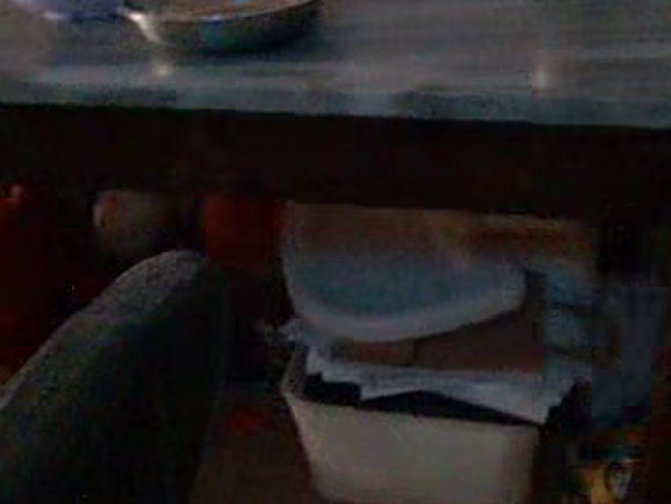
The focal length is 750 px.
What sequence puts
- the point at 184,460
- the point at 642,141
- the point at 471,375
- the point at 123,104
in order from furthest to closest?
the point at 471,375 → the point at 123,104 → the point at 642,141 → the point at 184,460

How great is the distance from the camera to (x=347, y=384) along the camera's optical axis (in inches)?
35.35

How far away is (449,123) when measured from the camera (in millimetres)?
404

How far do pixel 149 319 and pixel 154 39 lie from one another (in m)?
0.429

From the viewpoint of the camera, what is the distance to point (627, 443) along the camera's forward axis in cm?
84.8

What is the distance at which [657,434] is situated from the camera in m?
0.489

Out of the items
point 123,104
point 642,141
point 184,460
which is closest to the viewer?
point 184,460

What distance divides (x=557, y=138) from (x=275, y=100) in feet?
0.512

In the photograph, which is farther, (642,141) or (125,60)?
(125,60)

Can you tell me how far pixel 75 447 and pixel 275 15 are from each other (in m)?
0.411

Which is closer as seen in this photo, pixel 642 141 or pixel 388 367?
pixel 642 141

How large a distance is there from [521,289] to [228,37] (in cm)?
52.9

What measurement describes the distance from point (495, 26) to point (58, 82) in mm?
270

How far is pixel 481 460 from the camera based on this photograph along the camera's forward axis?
0.866 m

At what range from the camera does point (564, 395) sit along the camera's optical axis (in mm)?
828

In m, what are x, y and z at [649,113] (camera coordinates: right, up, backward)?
(0.161, 0.071, -0.370)

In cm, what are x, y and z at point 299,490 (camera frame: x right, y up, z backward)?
(-4.8, -32.9, -104.8)

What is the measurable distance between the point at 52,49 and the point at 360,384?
0.520m

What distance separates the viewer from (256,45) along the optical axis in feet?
1.511

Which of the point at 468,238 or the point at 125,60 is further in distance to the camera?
the point at 468,238

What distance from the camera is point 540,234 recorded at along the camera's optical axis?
0.872 m

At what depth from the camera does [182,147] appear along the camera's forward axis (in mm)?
461

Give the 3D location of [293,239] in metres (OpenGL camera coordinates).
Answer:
(-0.050, 0.015, -0.940)
